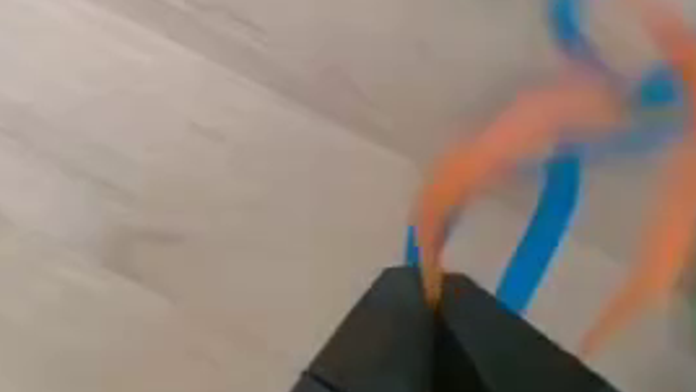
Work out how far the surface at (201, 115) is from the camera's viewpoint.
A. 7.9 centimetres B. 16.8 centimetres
B
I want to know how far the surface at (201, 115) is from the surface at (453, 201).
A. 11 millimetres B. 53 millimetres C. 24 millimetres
B
